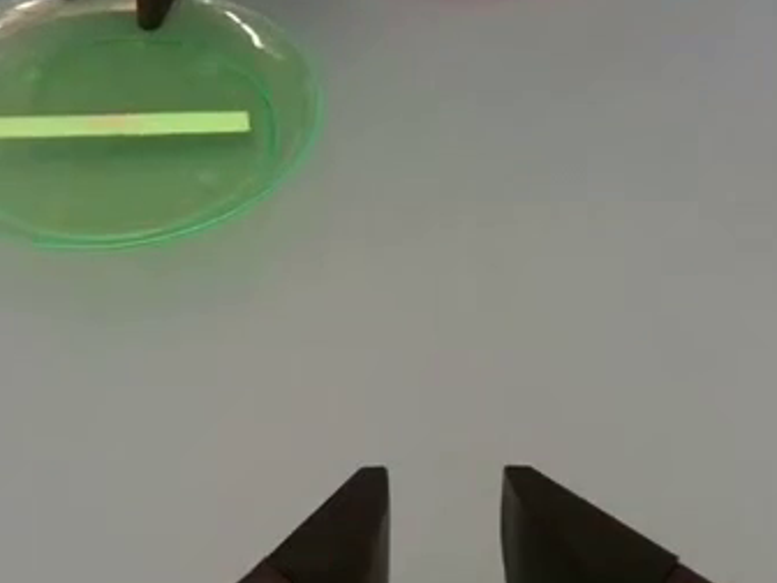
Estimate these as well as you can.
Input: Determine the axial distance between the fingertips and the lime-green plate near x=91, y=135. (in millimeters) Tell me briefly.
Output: Looks like 211 mm.
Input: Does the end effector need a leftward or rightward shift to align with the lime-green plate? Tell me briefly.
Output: left
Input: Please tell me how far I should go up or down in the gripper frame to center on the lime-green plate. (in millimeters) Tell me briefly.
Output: That's 41 mm up, gripper frame.
